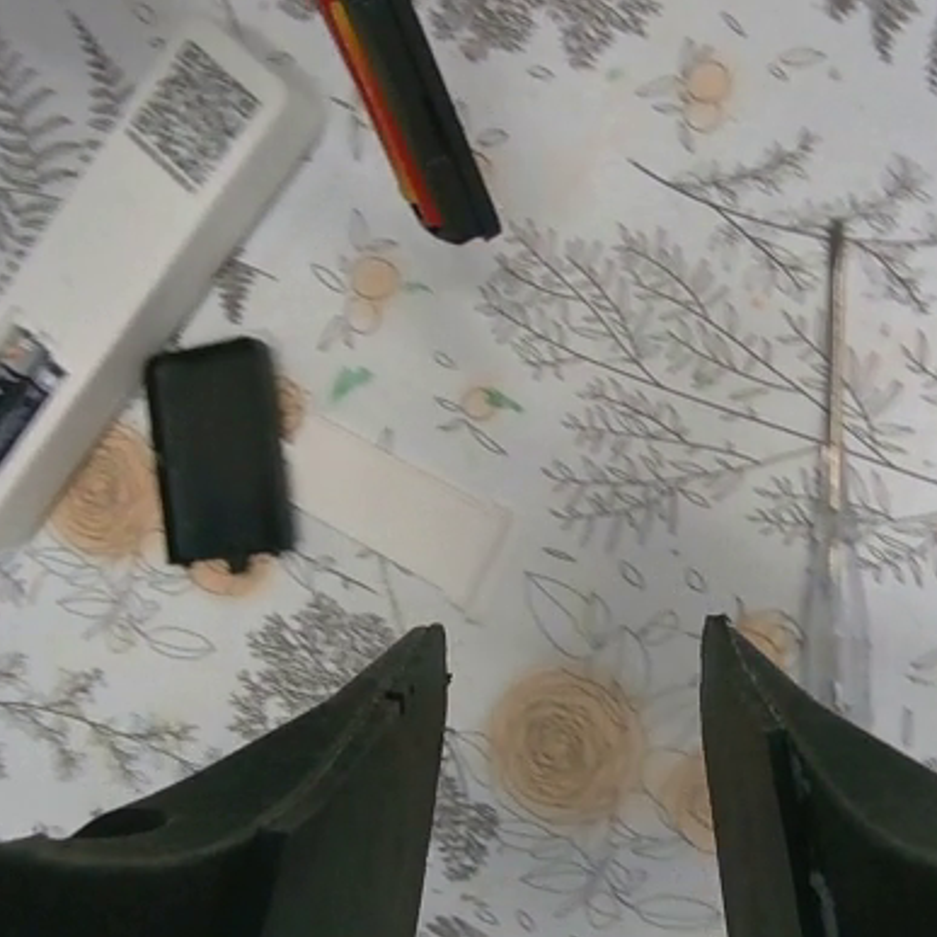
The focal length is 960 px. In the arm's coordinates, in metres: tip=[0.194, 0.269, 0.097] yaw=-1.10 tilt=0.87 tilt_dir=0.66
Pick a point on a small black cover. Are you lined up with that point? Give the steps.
Small black cover: pixel (211, 395)
Going straight down, the gripper lands at: (656, 600)
Gap right in the image ≈ -0.114 m
Gap up in the image ≈ 0.052 m
Image right, in the arm's axes = (cos(yaw), sin(yaw)) = (cos(-1.10), sin(-1.10)) = (0.454, -0.891)
Image up, in the arm's axes = (-sin(yaw), cos(yaw)) = (0.891, 0.454)
Move = gap right × image right + gap up × image up = -0.114 × (0.454, -0.891) + 0.052 × (0.891, 0.454) = (-0.005, 0.125) m
Goal = tip + move = (0.194, 0.269) + (-0.005, 0.125) = (0.189, 0.394) m
Length of the move = √((-0.005)² + 0.125²) = 0.125 m
Lined up (within 0.02 m)? 0.125 ≥ 0.02, so no
